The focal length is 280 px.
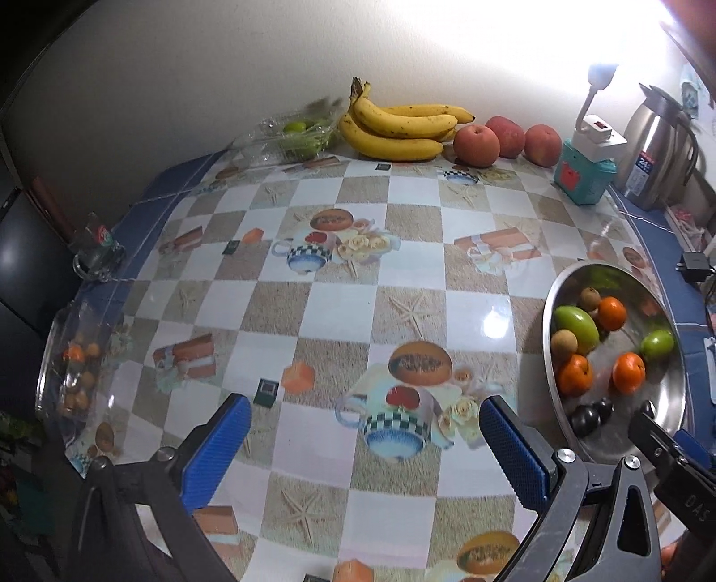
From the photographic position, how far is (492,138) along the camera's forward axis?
313 mm

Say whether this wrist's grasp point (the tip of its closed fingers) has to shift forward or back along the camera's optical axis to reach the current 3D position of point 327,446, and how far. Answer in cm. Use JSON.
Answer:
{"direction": "forward", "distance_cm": 6.9}

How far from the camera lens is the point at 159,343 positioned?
0.867ft

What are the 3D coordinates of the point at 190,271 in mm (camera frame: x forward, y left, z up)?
(314, 231, 58)

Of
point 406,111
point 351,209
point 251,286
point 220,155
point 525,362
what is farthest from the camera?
point 220,155

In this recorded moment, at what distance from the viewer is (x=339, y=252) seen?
295 mm

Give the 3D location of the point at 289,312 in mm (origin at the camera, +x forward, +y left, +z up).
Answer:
(264, 72, 2)

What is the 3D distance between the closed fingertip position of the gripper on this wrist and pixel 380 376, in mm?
96

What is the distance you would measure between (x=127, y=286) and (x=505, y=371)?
528mm

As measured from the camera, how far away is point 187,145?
0.492 metres

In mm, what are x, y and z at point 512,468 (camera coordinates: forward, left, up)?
(73, -51, -52)

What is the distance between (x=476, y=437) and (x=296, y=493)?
0.150m

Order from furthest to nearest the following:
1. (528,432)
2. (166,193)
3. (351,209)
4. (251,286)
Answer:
(166,193), (351,209), (251,286), (528,432)

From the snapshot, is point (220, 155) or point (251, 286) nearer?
point (251, 286)

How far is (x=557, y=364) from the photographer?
189 mm

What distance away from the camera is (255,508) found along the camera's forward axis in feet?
0.572

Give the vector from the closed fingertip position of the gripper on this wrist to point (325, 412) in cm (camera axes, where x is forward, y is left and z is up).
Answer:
(8.3, 3.0, -4.5)

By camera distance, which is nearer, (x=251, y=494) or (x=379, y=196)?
(x=251, y=494)

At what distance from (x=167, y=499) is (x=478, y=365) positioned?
0.230 metres

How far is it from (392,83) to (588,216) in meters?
0.405

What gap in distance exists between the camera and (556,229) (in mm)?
281

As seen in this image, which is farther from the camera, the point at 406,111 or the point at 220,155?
the point at 220,155

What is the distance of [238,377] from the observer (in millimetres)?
235

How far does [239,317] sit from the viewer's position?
0.269 meters

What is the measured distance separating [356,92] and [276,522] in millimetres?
569

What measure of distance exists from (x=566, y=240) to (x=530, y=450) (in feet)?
1.060

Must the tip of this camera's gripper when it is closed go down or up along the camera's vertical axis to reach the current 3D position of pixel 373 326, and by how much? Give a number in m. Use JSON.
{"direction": "up", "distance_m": 0.024}
